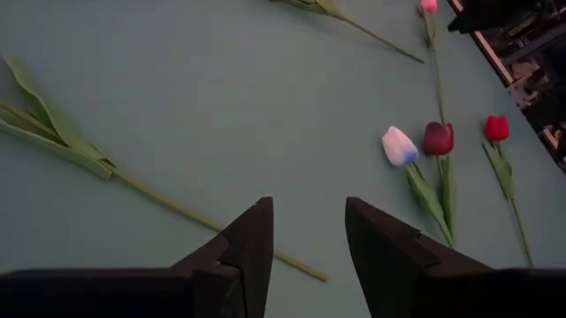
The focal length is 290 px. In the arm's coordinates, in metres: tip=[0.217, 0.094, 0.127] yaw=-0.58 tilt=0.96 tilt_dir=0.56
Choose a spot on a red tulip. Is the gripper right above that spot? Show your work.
Red tulip: pixel (439, 132)
Going straight down, the gripper lands at: (202, 262)
Gap right in the image ≈ 0.277 m
Gap up in the image ≈ 0.180 m
Image right, in the arm's axes = (cos(yaw), sin(yaw)) = (cos(-0.58), sin(-0.58)) = (0.836, -0.548)
Image up, in the arm's axes = (-sin(yaw), cos(yaw)) = (0.548, 0.836)
Move = gap right × image right + gap up × image up = 0.277 × (0.836, -0.548) + 0.180 × (0.548, 0.836) = (0.330, -0.001) m
New position = tip + move = (0.217, 0.094) + (0.330, -0.001) = (0.547, 0.093) m
Length of the move = √(0.330² + (-0.001)²) = 0.330 m
Lined up (within 0.02 m)? 0.330 ≥ 0.02, so no
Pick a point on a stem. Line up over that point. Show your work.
Stem: pixel (345, 18)
Going straight down, the gripper lands at: (202, 262)
Gap right in the image ≈ 0.144 m
Gap up in the image ≈ 0.338 m
Image right, in the arm's axes = (cos(yaw), sin(yaw)) = (cos(-0.58), sin(-0.58)) = (0.836, -0.548)
Image up, in the arm's axes = (-sin(yaw), cos(yaw)) = (0.548, 0.836)
Move = gap right × image right + gap up × image up = 0.144 × (0.836, -0.548) + 0.338 × (0.548, 0.836) = (0.306, 0.204) m
New position = tip + move = (0.217, 0.094) + (0.306, 0.204) = (0.523, 0.298) m
Length of the move = √(0.306² + 0.204²) = 0.368 m
Lined up already (within 0.02 m)? 0.368 ≥ 0.02, so no
